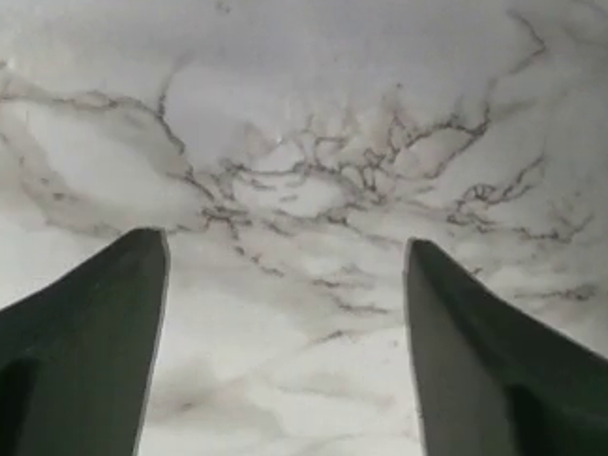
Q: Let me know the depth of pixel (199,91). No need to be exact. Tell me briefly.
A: Close to 19cm.
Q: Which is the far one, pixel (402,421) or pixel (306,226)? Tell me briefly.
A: Pixel (402,421) is deeper.
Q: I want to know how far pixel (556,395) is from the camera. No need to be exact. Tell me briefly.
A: 7cm, roughly.
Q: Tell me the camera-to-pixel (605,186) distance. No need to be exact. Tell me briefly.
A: 24cm or so.
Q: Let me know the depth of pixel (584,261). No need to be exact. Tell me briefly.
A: It's 25cm away.
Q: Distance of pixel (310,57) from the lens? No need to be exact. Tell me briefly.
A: I'd say 20cm.
